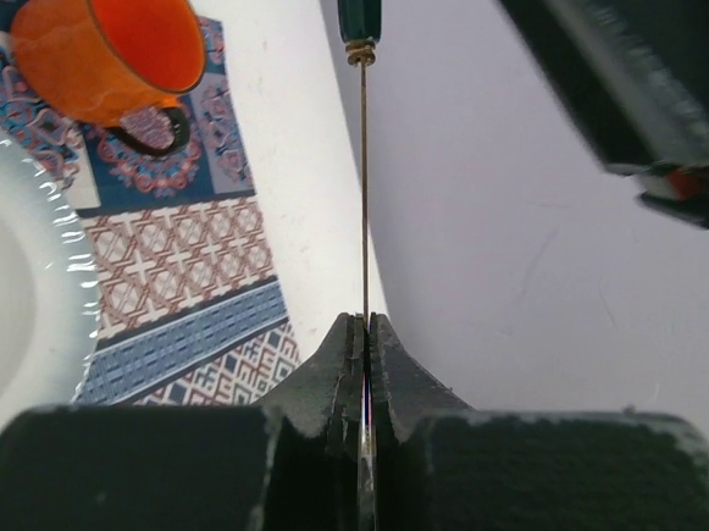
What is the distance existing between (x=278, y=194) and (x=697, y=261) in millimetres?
515

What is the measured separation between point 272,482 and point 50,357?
0.931 feet

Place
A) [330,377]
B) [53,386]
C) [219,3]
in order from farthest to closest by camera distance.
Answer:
[219,3]
[53,386]
[330,377]

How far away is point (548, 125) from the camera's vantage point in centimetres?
62.5

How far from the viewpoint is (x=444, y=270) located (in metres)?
0.73

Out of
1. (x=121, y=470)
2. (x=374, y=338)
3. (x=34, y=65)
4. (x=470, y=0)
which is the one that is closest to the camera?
(x=121, y=470)

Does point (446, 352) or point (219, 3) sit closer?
point (219, 3)

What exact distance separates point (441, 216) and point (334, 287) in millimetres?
215

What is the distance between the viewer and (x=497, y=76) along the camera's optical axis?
2.106ft

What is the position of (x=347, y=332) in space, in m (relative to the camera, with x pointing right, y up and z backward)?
(-0.002, -0.017, -0.122)

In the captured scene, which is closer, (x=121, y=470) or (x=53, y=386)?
(x=121, y=470)

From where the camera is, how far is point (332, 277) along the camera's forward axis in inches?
23.67

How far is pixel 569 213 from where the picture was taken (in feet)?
2.08

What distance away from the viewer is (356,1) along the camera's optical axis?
0.12 metres

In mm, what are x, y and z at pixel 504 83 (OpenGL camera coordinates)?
(203, 246, -640)

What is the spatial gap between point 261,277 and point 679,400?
0.56 m

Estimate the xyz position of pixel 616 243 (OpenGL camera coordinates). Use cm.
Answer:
(34.4, 2.9, -61.4)

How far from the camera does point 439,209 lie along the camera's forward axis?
713 mm

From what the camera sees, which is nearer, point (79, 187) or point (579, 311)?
point (79, 187)

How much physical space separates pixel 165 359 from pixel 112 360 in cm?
4.4

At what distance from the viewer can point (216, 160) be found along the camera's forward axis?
451 millimetres

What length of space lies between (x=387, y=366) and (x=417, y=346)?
693 mm

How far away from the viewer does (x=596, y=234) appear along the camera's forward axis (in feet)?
2.05
